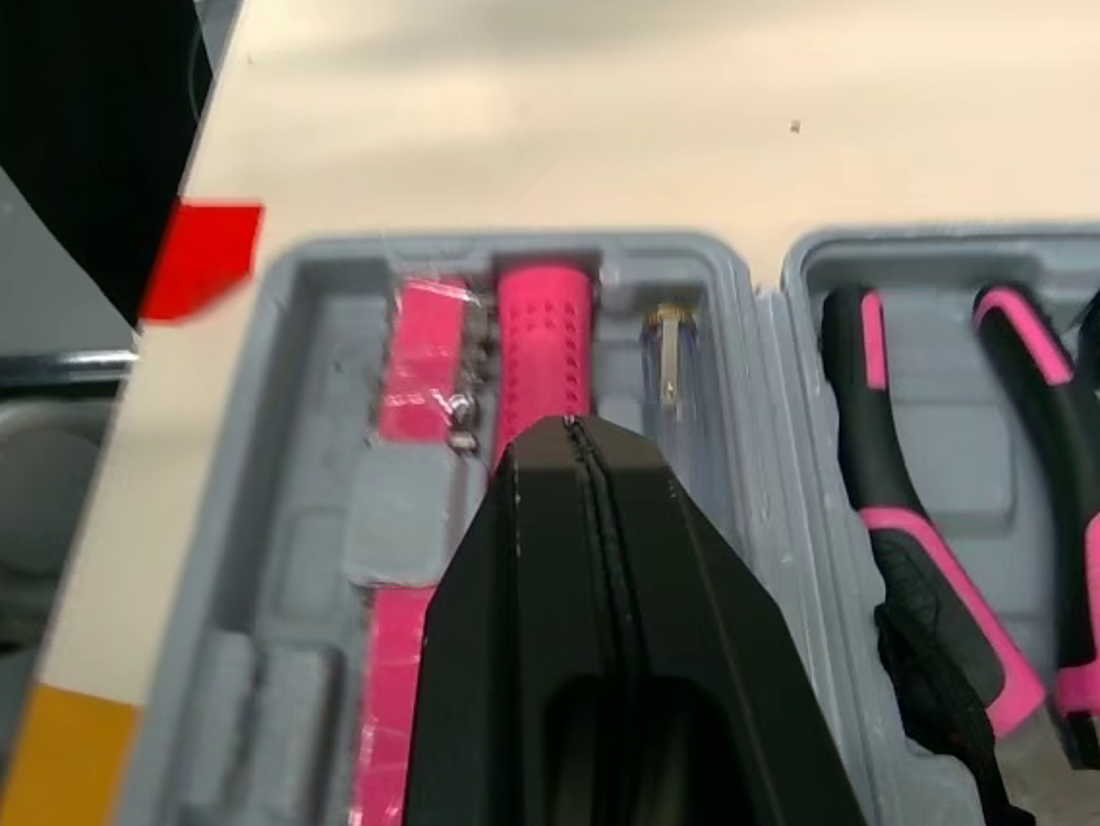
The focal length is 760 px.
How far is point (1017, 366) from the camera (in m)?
0.17
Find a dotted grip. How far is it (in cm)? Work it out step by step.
Location: (544, 300)
Edges: (503, 364), (588, 366)
Size in the image = √((588 - 503)² + (366 - 364)²) = 85 px
Real size ≈ 2.0 cm
Distance = focal length · real size / size in the image = 760 · 2.0 / 85 = 17.9 cm
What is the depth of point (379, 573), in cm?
15.1
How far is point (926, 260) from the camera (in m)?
0.18
